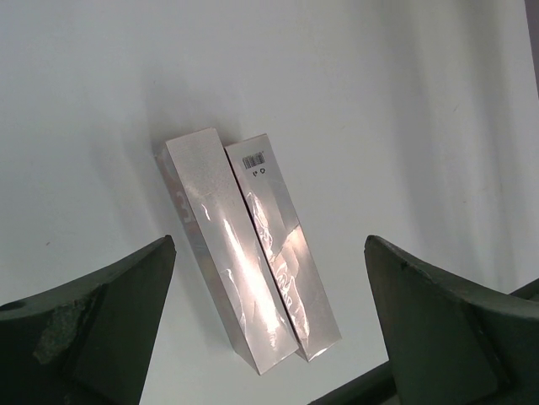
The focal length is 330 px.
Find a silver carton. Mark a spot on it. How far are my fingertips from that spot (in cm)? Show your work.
Where the fingertips would meet: pixel (268, 244), depth ~ 14.9 cm
Silver carton: pixel (194, 164), depth ~ 24.6 cm
Ahead = object depth - fingertip depth = 24.6 - 14.9 = 9.7 cm
Right of the fingertips ~ -5.7 cm
Down from the fingertips ~ -4.8 cm
Straight-line distance = sqrt(ahead**2 + right**2 + down**2) = sqrt(9.7**2 + (-5.7)**2 + (-4.8)**2) = 12.2 cm
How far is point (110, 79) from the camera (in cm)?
27.4
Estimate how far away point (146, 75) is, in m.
0.288
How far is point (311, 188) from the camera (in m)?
0.362
